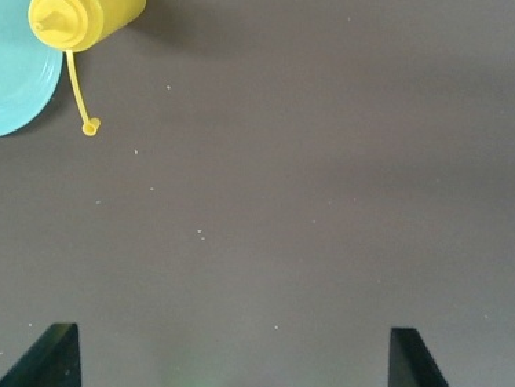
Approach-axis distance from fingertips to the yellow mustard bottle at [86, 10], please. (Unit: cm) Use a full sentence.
Depth-wise, along the approach, the yellow mustard bottle at [86, 10] lies in front of the fingers by 19.1 cm.

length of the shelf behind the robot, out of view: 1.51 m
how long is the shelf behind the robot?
the shelf behind the robot is 1.51 m long.

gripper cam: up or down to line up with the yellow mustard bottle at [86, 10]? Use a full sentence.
For the jaws to point directly at the yellow mustard bottle at [86, 10], the camera frame direction is up.

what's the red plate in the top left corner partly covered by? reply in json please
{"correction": "the plate-like thing in the top left is light blue, not red", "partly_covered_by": "a yellow squeeze bottle"}

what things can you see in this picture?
there's a squeeze bottle with a cap on a strap, part of a round plate or dish, a grey surface with small specks, and two dark gripper fingers.

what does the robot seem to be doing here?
it's hard to say for sure, but the open gripper is over the surface holding nothing, so it may be about to pick something up or have just put it down.

